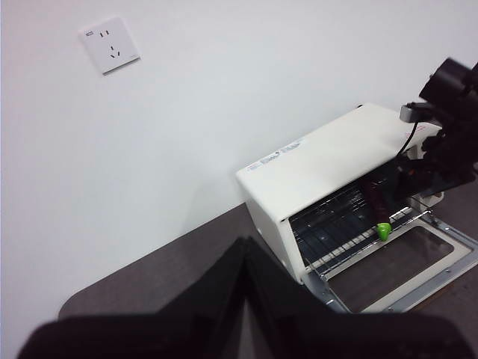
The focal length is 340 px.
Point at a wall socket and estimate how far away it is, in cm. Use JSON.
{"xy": [107, 40], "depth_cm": 69.1}
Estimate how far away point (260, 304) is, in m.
0.089
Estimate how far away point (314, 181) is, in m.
0.620
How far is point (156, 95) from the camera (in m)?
0.771
